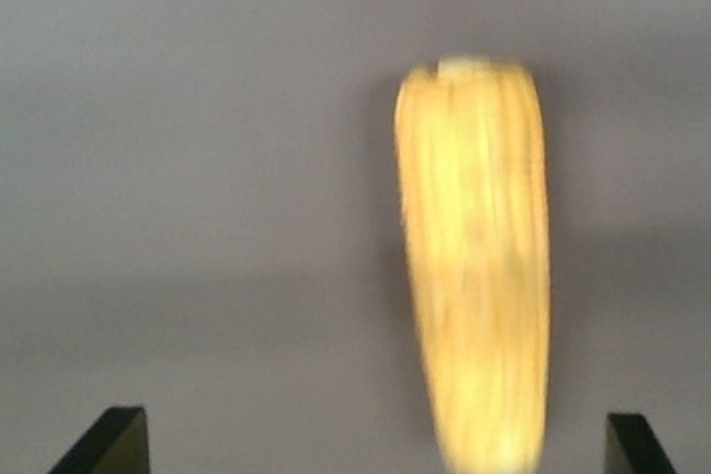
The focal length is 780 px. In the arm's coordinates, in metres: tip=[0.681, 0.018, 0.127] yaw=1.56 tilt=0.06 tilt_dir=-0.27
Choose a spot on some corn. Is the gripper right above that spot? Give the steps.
Corn: at (475, 286)
Where the gripper would land: (405, 265)
Gap right in the picture ≈ 0.023 m
Gap up in the picture ≈ -0.005 m
Picture right, in the arm's axes = (cos(yaw), sin(yaw)) = (cos(1.56), sin(1.56)) = (0.011, 1.000)
Picture up, in the arm's axes = (-sin(yaw), cos(yaw)) = (-1.000, 0.011)
Move = gap right * picture right + gap up * picture up = 0.023 * (0.011, 1.000) + (-0.005) * (-1.000, 0.011) = (0.005, 0.023) m
New position = tip + move = (0.681, 0.018) + (0.005, 0.023) = (0.686, 0.041) m
Distance to move = sqrt(0.005^2 + 0.023^2) = 0.024 m
Lined up (within 0.02 m)? 0.024 >= 0.02, so no
